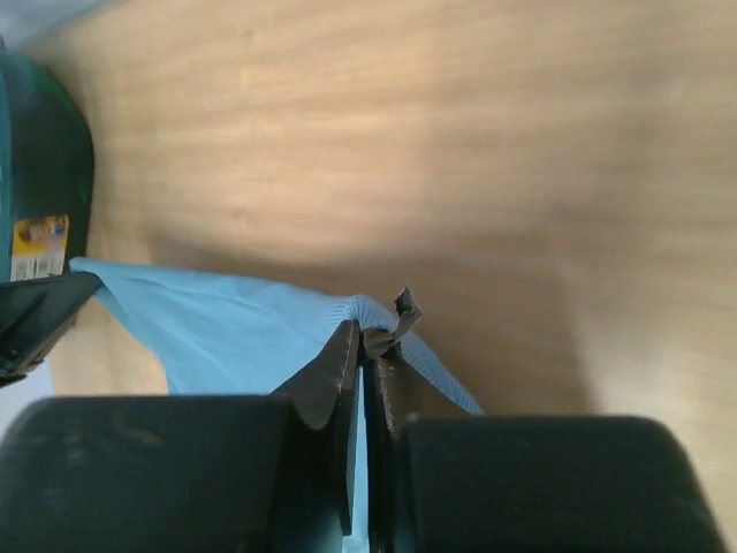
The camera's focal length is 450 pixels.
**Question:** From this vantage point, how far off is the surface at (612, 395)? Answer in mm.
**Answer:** 177

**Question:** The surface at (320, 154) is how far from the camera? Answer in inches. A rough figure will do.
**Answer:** 10

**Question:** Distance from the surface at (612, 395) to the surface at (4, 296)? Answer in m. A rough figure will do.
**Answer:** 0.38

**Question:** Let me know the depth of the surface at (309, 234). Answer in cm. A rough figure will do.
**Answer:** 27

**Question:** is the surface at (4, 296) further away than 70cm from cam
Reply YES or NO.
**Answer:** NO.

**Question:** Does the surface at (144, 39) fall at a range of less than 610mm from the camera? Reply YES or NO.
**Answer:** YES.

